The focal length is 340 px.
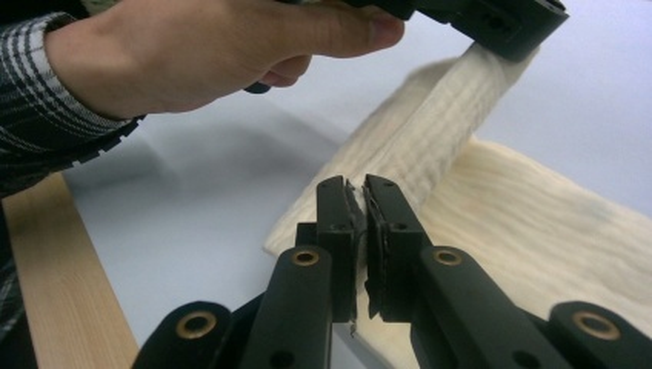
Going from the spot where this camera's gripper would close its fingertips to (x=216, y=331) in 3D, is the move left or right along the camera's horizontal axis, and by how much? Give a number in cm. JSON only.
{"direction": "left", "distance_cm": 2.7}

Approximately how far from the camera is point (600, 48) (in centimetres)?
27.9

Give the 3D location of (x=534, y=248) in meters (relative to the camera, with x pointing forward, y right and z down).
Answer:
(0.173, 0.109, 0.033)

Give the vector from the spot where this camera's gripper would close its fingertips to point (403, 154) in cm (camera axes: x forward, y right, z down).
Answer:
(1.1, 2.0, -1.7)

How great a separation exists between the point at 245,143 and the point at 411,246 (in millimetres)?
197

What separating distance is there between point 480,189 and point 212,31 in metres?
0.17

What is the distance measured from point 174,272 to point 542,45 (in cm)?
34.0

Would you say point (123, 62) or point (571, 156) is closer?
point (123, 62)

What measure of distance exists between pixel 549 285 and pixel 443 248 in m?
0.12

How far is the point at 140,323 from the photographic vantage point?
17.1 centimetres

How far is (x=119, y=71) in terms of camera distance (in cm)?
15.3

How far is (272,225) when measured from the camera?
7.83 inches

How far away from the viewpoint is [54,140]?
0.17 m

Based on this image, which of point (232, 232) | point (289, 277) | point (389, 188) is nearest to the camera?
point (289, 277)

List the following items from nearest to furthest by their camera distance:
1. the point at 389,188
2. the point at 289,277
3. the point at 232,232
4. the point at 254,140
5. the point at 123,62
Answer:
the point at 289,277 < the point at 389,188 < the point at 123,62 < the point at 232,232 < the point at 254,140

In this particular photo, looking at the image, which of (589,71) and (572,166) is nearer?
(572,166)

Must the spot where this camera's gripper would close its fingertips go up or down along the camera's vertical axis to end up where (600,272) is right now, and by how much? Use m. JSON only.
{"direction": "down", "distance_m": 0.037}

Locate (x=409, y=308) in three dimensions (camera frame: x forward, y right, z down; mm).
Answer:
(77, 20, 29)

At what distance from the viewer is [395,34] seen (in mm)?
146

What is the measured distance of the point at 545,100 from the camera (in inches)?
9.61

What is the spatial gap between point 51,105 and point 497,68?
0.686 ft

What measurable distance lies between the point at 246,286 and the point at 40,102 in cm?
13.4

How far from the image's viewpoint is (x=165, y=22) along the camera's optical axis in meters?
0.14

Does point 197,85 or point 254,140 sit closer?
point 197,85

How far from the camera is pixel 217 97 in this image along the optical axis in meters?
0.17

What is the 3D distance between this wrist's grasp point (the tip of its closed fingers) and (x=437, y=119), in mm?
49

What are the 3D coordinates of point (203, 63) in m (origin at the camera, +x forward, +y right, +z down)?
(0.148, -0.054, -0.053)
